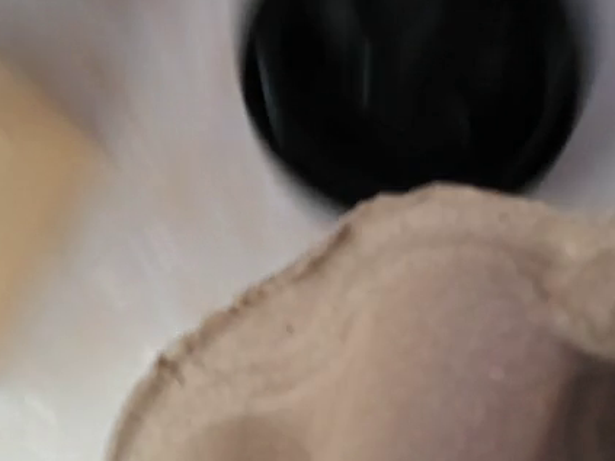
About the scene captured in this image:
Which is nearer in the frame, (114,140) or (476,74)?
(476,74)

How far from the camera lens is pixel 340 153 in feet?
0.70

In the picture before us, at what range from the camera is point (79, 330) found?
292 millimetres

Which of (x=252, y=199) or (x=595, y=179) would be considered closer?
(x=595, y=179)

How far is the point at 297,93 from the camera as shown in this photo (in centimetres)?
21.6

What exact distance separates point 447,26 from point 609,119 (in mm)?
65

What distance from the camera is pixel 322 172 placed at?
0.21 m

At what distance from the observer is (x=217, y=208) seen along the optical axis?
0.896ft

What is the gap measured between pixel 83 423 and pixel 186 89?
138 millimetres

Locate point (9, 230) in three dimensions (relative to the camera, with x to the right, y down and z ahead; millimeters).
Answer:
(-128, 0, 308)

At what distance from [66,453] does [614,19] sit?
0.26m

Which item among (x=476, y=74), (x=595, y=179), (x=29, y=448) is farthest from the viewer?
(x=29, y=448)

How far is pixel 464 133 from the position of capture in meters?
0.20

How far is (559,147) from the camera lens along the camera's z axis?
0.651 ft

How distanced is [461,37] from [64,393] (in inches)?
8.13

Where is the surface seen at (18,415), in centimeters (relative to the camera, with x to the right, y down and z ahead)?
(-12.2, 7.8, 30.0)

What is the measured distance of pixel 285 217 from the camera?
26.3 centimetres

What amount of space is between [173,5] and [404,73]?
0.12 meters

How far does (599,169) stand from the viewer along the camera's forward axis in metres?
0.23

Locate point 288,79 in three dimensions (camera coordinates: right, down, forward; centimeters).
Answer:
(-0.6, -4.5, 21.7)

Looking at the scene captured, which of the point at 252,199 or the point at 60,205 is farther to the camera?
the point at 60,205

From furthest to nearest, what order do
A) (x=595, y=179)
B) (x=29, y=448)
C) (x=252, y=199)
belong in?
(x=29, y=448) → (x=252, y=199) → (x=595, y=179)

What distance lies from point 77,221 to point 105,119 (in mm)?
43
